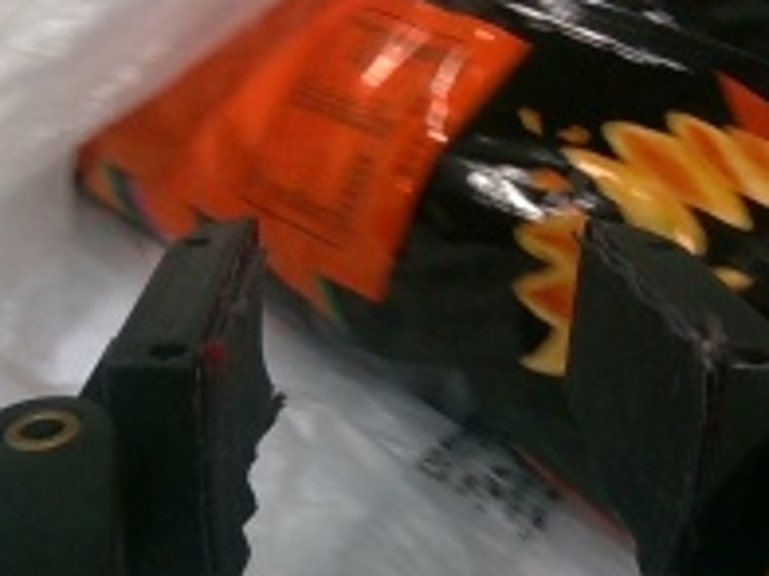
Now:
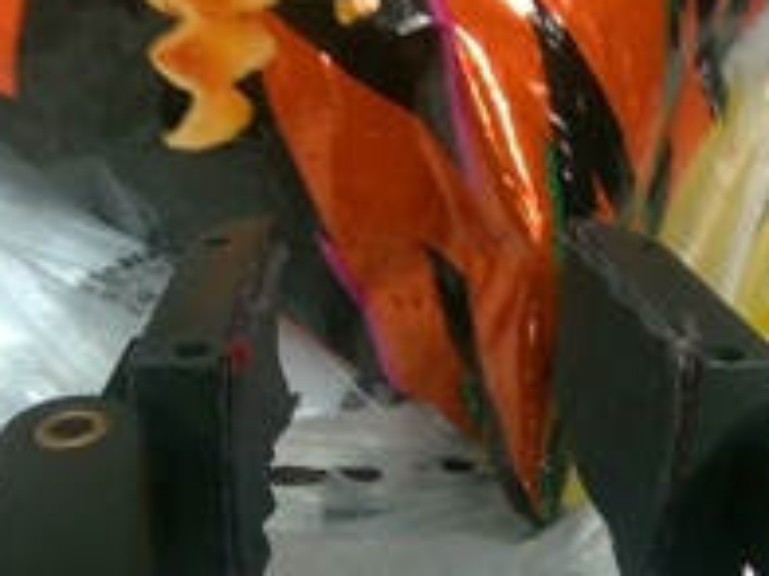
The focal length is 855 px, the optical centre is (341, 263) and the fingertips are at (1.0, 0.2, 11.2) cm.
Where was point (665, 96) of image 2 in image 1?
out of view
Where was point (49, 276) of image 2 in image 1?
[393, 456]
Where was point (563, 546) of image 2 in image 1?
out of view
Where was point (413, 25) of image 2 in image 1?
out of view
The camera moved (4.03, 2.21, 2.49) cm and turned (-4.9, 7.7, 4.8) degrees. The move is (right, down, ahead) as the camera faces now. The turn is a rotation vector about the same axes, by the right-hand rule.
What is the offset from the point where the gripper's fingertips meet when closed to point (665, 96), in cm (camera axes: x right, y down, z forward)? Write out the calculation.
In image 1: out of view, so can't triangulate
Estimated depth ≈ 13.4 cm
Right of the camera = (x - centre x) × depth / focal length = (665 - 341) × 13.4 / 855 = 5.1 cm
Down from the camera = (y - centre y) × depth / focal length = (96 - 263) × 13.4 / 855 = -2.6 cm
Offset = (right, down, depth) - fingertips = (5.1, -2.6, 13.4) - (1.0, 0.2, 11.2) = (4.1, -2.8, 2.2) cm
Is that point where the fingertips would close? no
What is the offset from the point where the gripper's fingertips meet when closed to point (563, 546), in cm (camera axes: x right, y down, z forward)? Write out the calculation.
In image 1: out of view, so can't triangulate
Estimated depth ≈ 14.1 cm
Right of the camera = (x - centre x) × depth / focal length = (563 - 341) × 14.1 / 855 = 3.7 cm
Down from the camera = (y - centre y) × depth / focal length = (546 - 263) × 14.1 / 855 = 4.7 cm
Offset = (right, down, depth) - fingertips = (3.7, 4.7, 14.1) - (1.0, 0.2, 11.2) = (2.7, 4.5, 2.9) cm
Is that point where the fingertips would close? no
